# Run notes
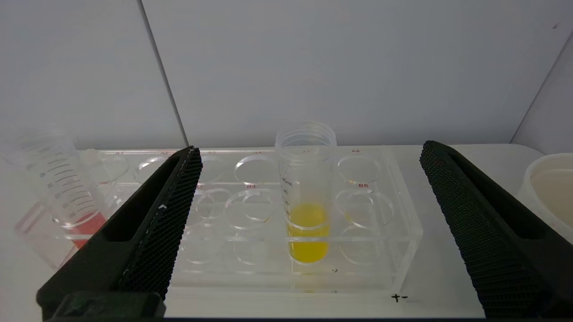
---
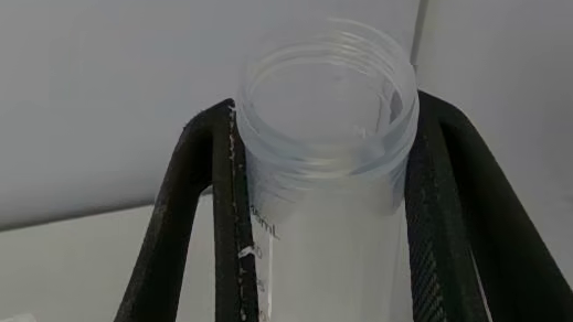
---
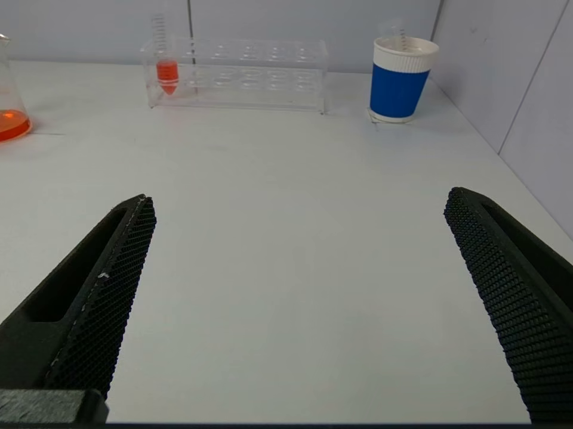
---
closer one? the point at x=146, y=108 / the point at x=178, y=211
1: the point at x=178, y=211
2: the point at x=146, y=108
1
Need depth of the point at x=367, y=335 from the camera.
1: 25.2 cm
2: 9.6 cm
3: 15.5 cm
1
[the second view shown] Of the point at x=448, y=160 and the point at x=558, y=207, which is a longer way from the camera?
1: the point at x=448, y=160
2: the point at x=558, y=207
2
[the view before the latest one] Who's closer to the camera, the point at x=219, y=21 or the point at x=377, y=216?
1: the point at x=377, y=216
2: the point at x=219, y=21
1
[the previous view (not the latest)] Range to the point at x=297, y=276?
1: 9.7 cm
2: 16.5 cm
2
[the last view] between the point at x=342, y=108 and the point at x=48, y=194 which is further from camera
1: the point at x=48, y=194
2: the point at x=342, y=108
2
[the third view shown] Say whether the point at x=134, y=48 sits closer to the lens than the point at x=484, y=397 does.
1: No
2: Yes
1
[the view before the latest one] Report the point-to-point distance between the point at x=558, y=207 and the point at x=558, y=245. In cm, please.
1.5 cm
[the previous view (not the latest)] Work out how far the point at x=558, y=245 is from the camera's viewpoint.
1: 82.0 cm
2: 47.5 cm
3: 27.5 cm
3
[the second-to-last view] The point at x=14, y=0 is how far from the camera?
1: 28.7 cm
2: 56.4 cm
1
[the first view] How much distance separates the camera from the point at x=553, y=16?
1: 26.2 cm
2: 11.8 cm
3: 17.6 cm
1
